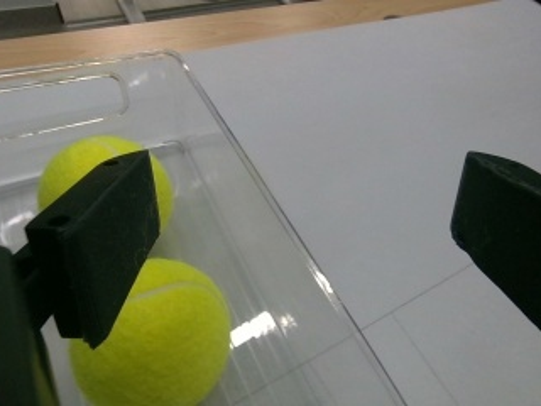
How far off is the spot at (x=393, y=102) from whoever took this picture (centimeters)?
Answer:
It's roughly 35 centimeters from the lens.
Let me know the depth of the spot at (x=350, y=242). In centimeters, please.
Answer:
Roughly 25 centimeters from the viewpoint.
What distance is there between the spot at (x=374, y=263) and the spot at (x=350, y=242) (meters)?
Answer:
About 0.02 meters, straight-line.
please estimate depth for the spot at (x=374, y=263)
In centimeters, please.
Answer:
Roughly 24 centimeters.
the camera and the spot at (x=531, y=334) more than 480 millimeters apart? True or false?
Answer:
false
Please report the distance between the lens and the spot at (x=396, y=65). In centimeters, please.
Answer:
Somewhere near 40 centimeters.
